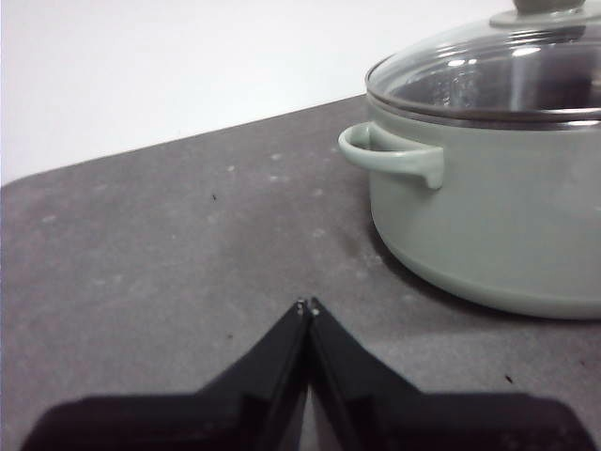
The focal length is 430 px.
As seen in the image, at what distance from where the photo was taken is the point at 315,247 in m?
0.39

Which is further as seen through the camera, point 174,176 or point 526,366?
point 174,176

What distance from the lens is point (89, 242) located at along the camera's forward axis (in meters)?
0.47

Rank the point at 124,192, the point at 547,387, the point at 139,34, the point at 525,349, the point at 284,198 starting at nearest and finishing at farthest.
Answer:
the point at 547,387 < the point at 525,349 < the point at 284,198 < the point at 124,192 < the point at 139,34

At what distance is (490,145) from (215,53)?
61.1cm

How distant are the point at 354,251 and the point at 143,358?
185mm

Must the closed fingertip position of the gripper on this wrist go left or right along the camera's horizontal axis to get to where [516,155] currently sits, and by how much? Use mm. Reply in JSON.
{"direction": "right", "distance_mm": 100}

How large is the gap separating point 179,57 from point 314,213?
43.2 cm

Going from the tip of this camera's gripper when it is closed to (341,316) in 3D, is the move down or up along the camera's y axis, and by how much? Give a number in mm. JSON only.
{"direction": "down", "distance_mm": 35}

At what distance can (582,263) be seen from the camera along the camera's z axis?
22.2cm

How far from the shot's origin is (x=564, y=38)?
0.35 metres

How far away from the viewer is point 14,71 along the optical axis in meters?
0.66

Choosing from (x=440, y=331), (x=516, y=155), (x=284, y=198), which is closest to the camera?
(x=516, y=155)

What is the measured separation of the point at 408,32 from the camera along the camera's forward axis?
77.3cm

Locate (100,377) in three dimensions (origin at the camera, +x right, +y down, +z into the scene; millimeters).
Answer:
(-142, 104, 295)

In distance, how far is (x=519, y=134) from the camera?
0.665 ft

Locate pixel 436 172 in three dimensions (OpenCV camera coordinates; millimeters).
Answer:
(71, -30, 235)

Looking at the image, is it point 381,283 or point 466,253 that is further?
point 381,283

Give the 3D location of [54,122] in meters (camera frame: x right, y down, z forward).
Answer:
(-0.417, -0.171, 0.707)

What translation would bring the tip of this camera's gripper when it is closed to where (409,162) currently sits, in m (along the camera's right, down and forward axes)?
(0.055, -0.065, 0.112)

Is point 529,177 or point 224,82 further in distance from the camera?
point 224,82

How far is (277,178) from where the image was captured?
53.4 centimetres

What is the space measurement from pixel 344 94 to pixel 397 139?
1.914ft

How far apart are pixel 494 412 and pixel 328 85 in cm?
78.6

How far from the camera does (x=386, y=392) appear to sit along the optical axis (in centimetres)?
7.7

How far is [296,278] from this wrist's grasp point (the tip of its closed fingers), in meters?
0.23

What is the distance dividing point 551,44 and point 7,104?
75.2 cm
